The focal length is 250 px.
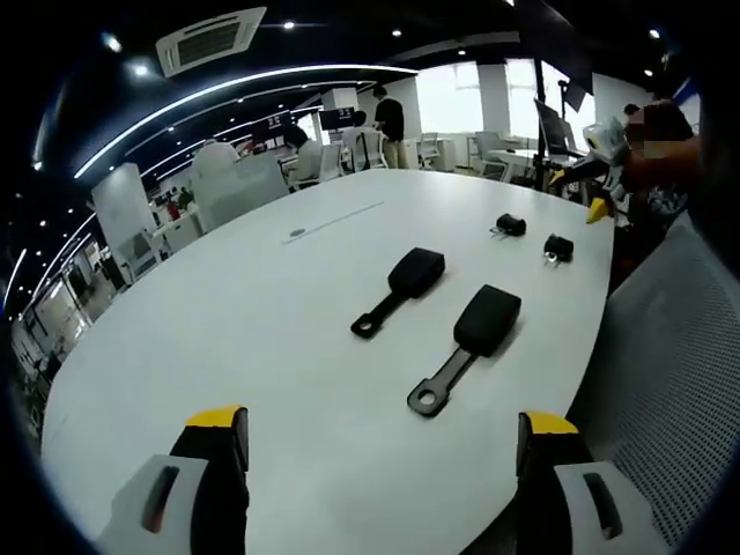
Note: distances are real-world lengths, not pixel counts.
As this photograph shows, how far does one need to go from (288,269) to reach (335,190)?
1.894 feet

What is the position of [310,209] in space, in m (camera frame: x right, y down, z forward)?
(-0.223, -0.266, 0.711)

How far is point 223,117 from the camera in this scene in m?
3.559

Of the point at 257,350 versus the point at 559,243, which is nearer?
the point at 257,350

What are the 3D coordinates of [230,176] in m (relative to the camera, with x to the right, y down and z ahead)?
(-0.706, -0.554, 0.888)

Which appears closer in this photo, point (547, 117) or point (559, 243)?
point (559, 243)

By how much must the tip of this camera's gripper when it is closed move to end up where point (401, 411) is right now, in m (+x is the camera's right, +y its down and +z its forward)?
(0.014, 0.042, 0.080)

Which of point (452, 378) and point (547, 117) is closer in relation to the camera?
point (452, 378)

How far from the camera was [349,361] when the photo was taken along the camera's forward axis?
24.7 cm

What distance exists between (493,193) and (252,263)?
0.663 meters

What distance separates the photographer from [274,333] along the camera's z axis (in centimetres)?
29.5

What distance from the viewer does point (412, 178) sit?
0.856m

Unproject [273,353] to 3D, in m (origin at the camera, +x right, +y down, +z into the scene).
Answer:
(-0.130, 0.070, 0.269)

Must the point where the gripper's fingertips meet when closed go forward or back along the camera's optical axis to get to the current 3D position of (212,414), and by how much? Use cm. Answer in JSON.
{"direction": "back", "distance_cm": 4.1}

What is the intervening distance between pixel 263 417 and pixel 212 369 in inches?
4.79

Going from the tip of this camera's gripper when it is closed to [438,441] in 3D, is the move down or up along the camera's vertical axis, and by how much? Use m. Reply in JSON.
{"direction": "down", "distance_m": 0.059}

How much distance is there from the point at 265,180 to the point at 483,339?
118.8cm

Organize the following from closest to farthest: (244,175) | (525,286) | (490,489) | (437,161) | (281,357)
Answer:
1. (490,489)
2. (281,357)
3. (525,286)
4. (244,175)
5. (437,161)

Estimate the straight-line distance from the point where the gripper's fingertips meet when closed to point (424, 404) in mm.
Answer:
91

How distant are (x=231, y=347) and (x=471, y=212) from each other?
0.539 metres

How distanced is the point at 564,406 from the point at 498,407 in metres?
0.068

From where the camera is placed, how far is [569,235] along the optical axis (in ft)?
1.278

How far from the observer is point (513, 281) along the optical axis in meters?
0.306

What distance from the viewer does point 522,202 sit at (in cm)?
54.8

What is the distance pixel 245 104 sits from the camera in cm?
356.9

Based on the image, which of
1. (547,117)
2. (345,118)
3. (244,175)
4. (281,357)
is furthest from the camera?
(345,118)

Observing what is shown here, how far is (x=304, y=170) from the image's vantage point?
2.164 metres
